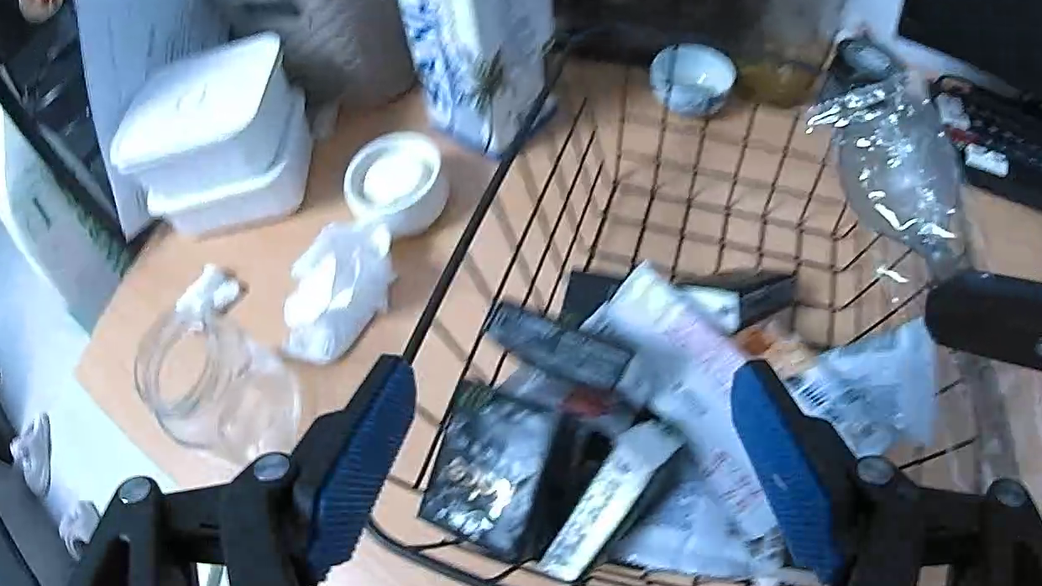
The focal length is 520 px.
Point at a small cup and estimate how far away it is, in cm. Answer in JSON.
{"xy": [690, 76], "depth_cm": 38.6}
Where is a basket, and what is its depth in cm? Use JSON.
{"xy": [620, 182], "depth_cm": 36.1}
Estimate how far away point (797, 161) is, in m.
0.370
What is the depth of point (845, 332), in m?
0.285
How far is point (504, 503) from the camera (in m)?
0.163
